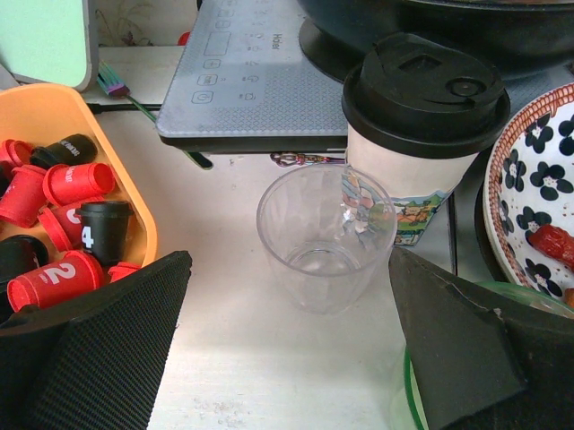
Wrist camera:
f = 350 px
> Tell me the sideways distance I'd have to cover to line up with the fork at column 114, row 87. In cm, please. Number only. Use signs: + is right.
-18
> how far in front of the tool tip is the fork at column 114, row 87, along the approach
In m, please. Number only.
0.26
